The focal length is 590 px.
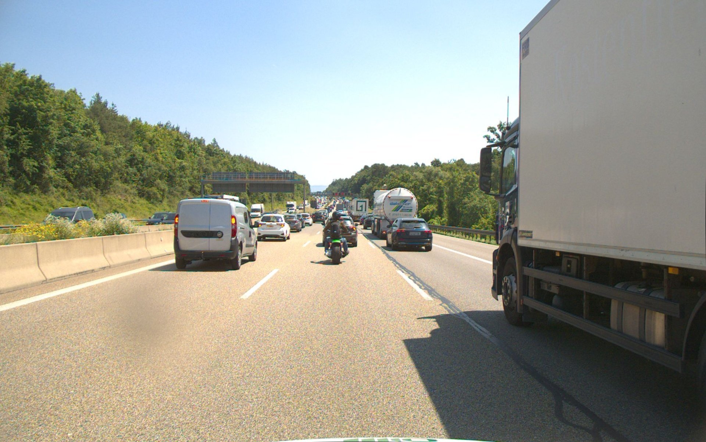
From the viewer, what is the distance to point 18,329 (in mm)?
7918

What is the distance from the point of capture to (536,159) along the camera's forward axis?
744 centimetres

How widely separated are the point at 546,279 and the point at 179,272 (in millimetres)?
10863

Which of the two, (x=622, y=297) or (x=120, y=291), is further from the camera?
(x=120, y=291)

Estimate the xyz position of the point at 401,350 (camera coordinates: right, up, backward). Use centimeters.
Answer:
(49, -146, -688)

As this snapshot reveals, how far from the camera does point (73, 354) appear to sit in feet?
21.4

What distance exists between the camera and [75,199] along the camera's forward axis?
77.9 meters

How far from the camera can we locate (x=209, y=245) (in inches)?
617

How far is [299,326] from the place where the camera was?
8.23 meters

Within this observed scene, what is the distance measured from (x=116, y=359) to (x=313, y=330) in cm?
257

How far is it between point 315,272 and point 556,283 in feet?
31.5

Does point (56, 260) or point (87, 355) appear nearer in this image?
point (87, 355)

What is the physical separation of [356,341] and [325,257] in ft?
48.0

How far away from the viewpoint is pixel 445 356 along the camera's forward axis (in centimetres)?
651

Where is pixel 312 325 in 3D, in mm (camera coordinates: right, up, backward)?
(-658, -1446, -8316)

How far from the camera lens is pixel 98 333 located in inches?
303

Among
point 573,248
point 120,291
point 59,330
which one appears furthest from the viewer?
point 120,291

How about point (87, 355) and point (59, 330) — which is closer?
point (87, 355)

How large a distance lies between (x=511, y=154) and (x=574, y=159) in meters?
3.22

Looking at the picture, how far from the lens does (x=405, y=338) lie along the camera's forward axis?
753 centimetres

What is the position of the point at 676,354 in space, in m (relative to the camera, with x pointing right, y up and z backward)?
(2.37, -0.97, -4.43)

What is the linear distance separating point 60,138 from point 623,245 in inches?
3335

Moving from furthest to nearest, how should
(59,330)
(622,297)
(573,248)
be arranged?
(59,330)
(573,248)
(622,297)
